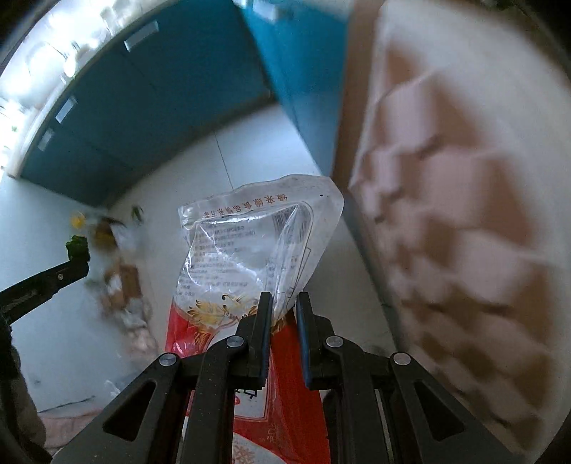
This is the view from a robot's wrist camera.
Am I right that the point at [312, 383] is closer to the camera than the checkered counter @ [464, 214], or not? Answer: yep
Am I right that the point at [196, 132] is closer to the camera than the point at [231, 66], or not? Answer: nope
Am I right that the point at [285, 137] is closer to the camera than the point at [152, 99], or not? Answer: nope
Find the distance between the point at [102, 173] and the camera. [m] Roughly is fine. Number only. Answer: 0.83
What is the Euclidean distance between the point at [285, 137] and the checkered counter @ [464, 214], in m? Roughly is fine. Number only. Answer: 0.90
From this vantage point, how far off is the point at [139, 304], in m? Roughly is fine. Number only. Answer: 0.87
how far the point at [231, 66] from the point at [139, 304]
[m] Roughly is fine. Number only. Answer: 1.13
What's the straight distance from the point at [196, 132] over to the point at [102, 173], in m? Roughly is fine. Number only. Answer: 0.56
